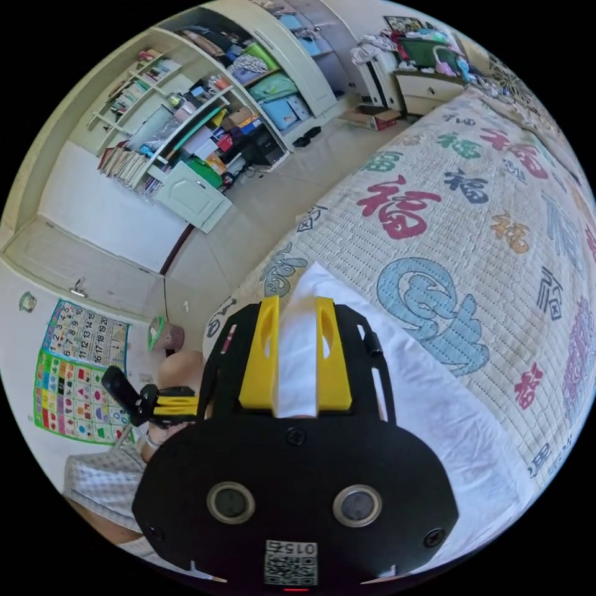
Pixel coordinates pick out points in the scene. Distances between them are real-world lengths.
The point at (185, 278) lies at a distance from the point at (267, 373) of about 176 cm.
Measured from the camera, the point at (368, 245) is 20 cm away.
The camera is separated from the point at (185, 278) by 145 cm.
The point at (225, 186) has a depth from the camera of 162 cm.
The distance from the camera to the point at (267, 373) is 7 cm.
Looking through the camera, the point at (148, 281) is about 159 cm away.
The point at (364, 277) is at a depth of 19 cm.
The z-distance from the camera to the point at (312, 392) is 17 cm.
